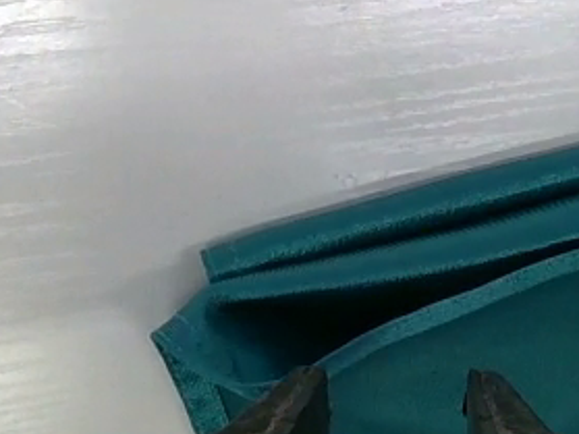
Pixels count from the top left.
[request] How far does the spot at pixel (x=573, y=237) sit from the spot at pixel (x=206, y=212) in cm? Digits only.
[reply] 8.5
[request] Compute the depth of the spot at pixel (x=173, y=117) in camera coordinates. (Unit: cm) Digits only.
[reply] 18.0
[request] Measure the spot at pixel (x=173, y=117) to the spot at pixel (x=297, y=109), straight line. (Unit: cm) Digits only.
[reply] 2.6
